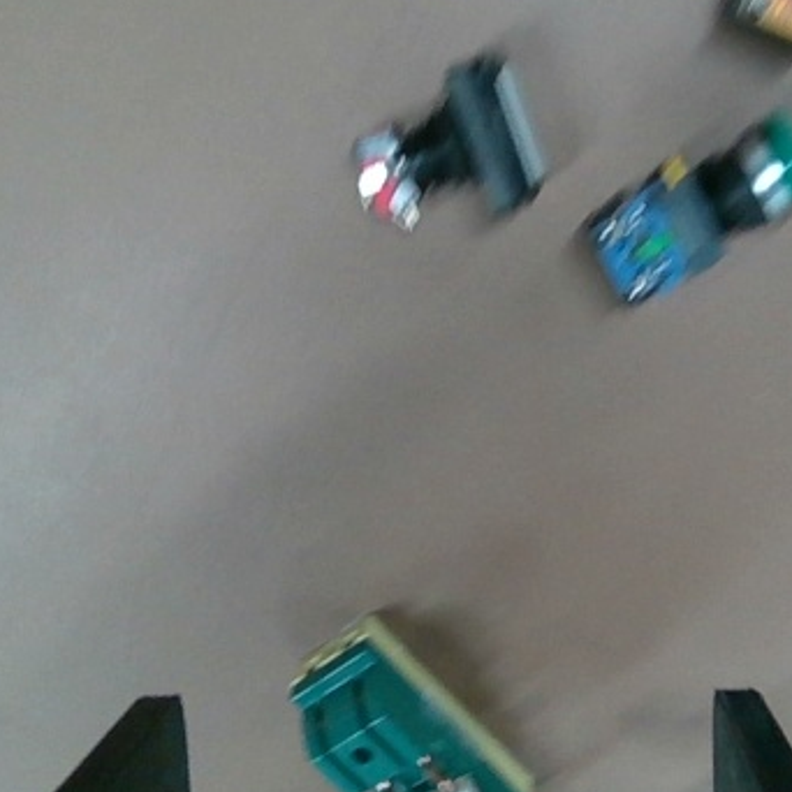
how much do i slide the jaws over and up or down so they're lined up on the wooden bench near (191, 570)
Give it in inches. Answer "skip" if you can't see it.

skip

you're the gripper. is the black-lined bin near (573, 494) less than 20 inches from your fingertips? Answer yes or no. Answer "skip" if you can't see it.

skip

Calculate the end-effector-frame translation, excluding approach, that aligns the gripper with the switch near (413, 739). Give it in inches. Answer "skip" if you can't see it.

left: 1.1, down: 4.4

